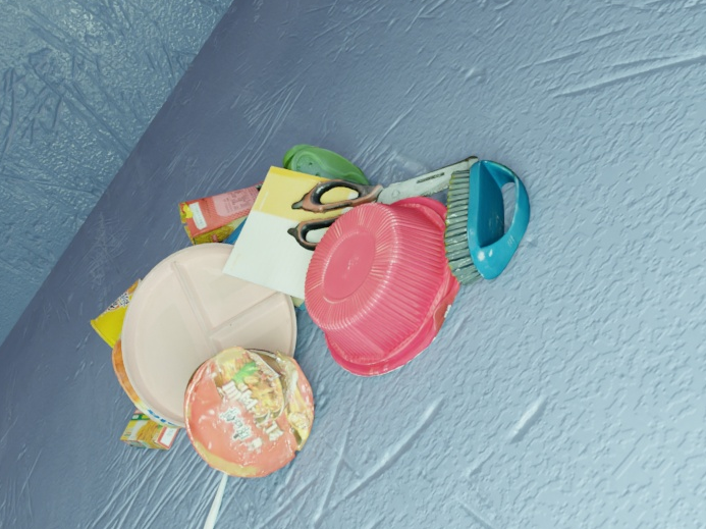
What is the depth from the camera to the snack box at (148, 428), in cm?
137.0
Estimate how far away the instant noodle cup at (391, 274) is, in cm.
92.7
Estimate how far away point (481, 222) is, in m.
0.825
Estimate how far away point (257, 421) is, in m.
0.956
